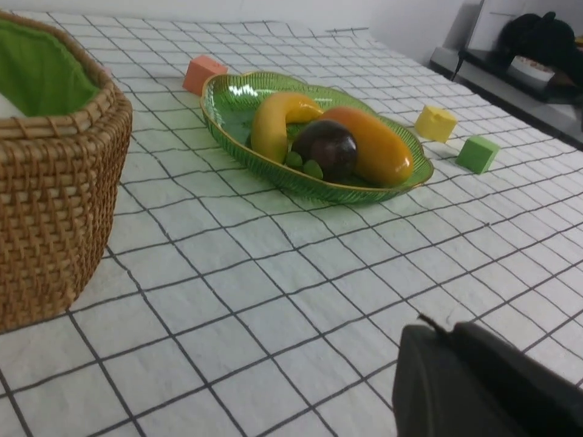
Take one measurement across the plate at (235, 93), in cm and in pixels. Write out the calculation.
Actual size ≈ 24.0 cm
Opposite edges: (202, 109), (432, 174)
Apparent size = √((432 - 202)² + (174 - 109)²) = 239 px
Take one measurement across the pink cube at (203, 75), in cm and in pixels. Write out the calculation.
Actual size ≈ 4.4 cm
Opposite edges: (194, 93), (212, 59)
Apparent size = √((212 - 194)² + (93 - 59)²) = 38 px
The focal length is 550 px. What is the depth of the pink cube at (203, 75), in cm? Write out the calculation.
Distance from the camera = focal length · actual size / apparent size = 550 · 4.4 / 38 = 63.7 cm
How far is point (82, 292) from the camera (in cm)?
34.3
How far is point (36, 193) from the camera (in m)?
0.257
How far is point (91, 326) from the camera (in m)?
0.322
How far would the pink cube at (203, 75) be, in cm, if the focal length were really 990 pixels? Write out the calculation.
Distance from the camera = focal length · actual size / apparent size = 990 · 4.4 / 38 = 114.6 cm
